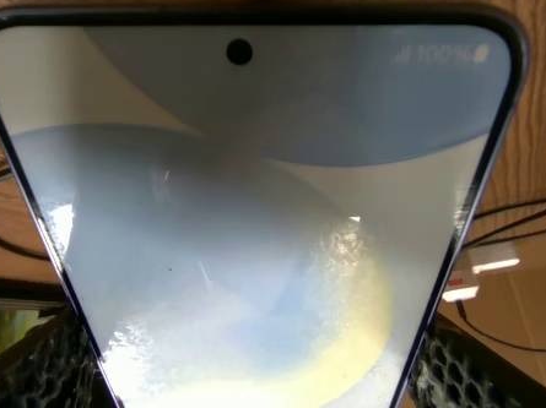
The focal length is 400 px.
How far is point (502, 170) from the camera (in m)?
0.264
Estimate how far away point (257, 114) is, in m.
0.060
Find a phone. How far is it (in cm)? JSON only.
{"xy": [250, 140], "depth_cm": 6.3}
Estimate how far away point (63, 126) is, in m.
0.062
